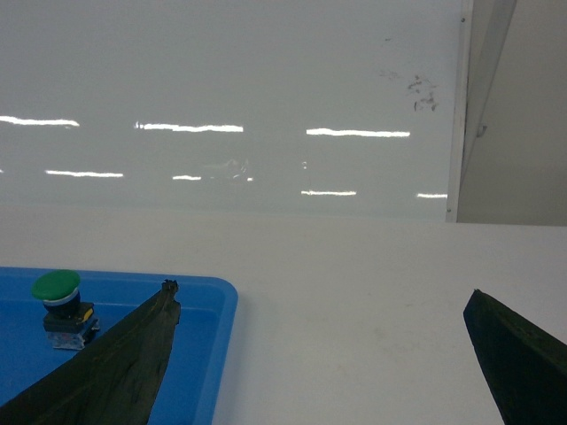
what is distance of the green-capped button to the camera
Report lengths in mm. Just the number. 320
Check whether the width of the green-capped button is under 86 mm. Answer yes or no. yes
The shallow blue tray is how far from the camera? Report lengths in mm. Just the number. 312
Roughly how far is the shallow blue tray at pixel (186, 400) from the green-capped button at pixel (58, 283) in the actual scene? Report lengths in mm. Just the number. 157
